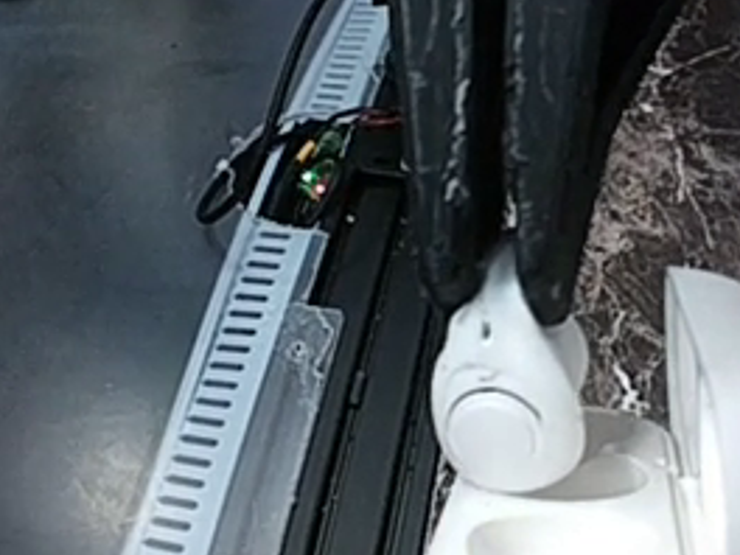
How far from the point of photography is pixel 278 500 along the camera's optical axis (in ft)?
1.37

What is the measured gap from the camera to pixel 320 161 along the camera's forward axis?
0.56 m

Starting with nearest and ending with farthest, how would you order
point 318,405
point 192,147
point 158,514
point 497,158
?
point 497,158 → point 158,514 → point 318,405 → point 192,147

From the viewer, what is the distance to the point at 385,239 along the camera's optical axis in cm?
51.8

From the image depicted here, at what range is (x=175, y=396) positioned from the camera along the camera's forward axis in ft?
1.50

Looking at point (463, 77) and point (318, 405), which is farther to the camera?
point (318, 405)

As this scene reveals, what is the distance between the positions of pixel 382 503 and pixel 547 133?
0.35m

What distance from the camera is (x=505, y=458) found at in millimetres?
90

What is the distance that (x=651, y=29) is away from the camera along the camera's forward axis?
123mm

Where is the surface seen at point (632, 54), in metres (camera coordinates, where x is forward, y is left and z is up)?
(0.119, -0.034, 0.029)

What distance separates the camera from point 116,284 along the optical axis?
1.659 ft

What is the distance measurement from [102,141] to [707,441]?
552mm

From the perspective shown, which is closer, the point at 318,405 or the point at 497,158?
the point at 497,158

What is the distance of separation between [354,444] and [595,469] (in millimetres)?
351

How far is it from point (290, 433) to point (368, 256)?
0.371 ft

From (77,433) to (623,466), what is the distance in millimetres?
399

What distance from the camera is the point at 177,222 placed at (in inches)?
21.01

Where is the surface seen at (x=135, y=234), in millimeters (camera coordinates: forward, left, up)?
(530, 132, 22)

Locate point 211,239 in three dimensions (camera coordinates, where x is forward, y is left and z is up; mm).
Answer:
(524, 87, 20)

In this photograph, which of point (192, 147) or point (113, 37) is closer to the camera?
point (192, 147)

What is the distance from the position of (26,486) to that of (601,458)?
391 mm

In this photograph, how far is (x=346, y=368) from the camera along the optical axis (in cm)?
46.2

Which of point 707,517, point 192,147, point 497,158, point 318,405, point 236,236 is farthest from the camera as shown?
point 192,147
